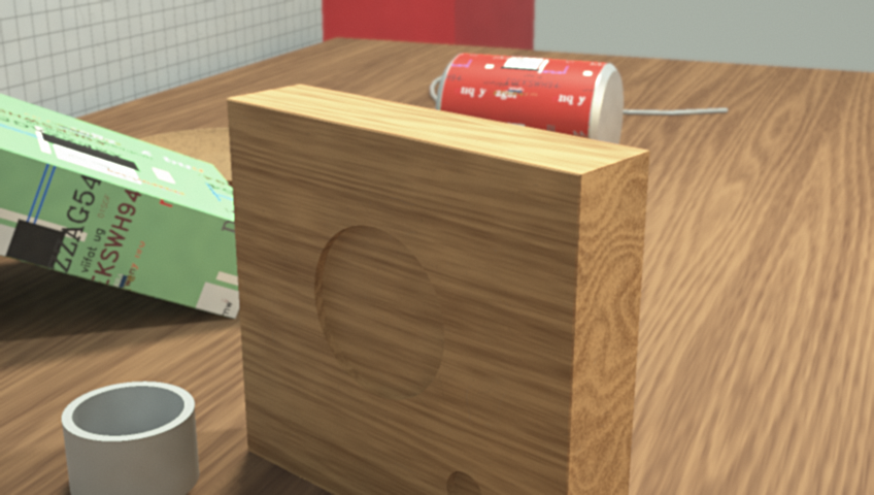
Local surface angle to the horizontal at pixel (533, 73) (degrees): 31
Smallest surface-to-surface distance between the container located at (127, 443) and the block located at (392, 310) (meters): 0.019
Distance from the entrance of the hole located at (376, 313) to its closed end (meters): 0.003
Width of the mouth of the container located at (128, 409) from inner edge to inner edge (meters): 0.036
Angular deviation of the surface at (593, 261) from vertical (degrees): 0
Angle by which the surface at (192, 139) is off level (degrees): 46
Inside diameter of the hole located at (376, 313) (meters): 0.055
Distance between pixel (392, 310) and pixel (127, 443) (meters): 0.096
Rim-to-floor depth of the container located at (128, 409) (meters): 0.023
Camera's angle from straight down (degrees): 71
